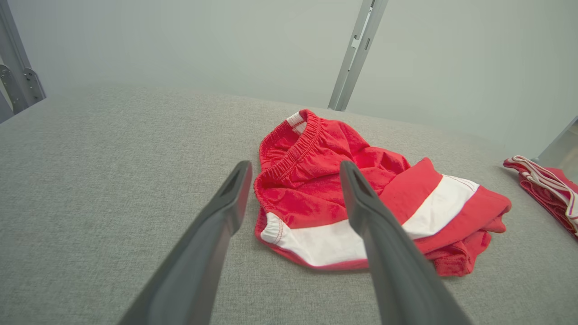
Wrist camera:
Checking: how far is the shorts at pixel (316, 180) from my camera right now, in mm? No need to be exact.
244mm or so.
Compared with the surface at (147, 43), is the surface at (325, 192) closer to the camera?
yep
Give me the depth of the surface at (127, 222). Measure in mm. No need to be exact.
I'd say 190mm.
For this image, determine the depth of the surface at (294, 192). Measure in mm. No need to be exact.
Close to 223mm.
